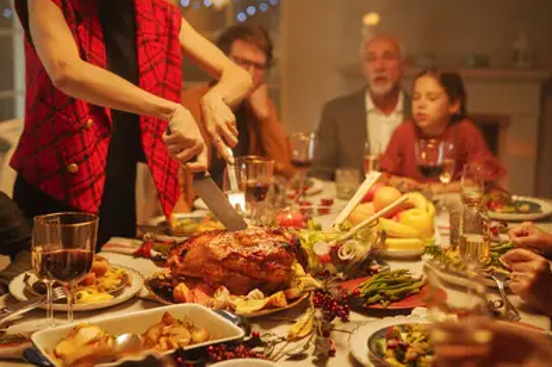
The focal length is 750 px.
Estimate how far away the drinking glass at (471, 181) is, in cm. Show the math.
Edges: (473, 162), (472, 206)
True size ≈ 12.8 cm
Apparent size = √((473 − 472)² + (206 − 162)²) = 44 px
Depth = focal length × true size ÷ apparent size = 750 × 12.8 ÷ 44 = 218.2 cm
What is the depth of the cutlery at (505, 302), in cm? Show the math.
Edges: (489, 272), (512, 321)
True size ≈ 9.6 cm
Apparent size = √((512 − 489)² + (321 − 272)²) = 54 px
Depth = focal length × true size ÷ apparent size = 750 × 9.6 ÷ 54 = 133.3 cm
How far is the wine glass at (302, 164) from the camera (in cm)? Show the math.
Edges: (300, 131), (304, 196)
True size ≈ 21.2 cm
Apparent size = √((304 − 300)² + (196 − 131)²) = 65 px
Depth = focal length × true size ÷ apparent size = 750 × 21.2 ÷ 65 = 244.6 cm
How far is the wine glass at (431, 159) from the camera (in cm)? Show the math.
Edges: (429, 138), (429, 181)
True size ≈ 13.1 cm
Apparent size = 181 − 138 = 43 px
Depth = focal length × true size ÷ apparent size = 750 × 13.1 ÷ 43 = 228.5 cm
